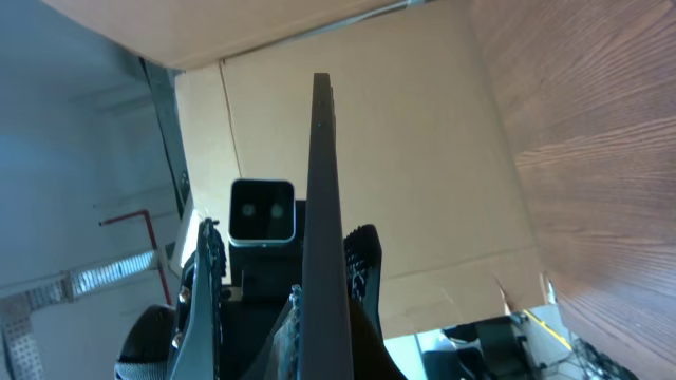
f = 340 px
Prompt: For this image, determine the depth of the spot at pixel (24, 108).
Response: roughly 251.2 cm

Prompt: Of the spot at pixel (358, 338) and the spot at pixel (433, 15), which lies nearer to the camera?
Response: the spot at pixel (358, 338)

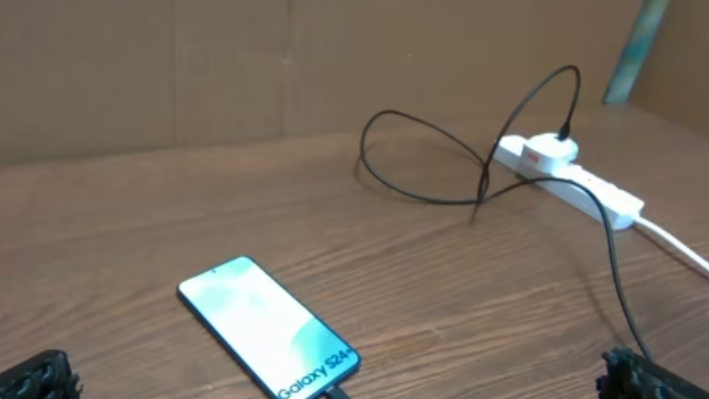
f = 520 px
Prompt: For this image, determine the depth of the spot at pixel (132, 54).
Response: roughly 58.5 cm

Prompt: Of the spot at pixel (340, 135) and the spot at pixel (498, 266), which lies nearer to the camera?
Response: the spot at pixel (498, 266)

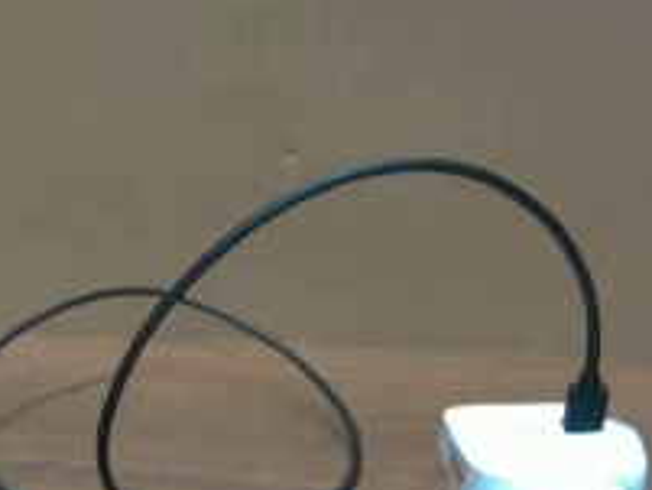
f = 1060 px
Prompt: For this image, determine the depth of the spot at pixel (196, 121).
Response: roughly 59.4 cm

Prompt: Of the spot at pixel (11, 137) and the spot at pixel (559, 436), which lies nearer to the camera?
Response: the spot at pixel (559, 436)

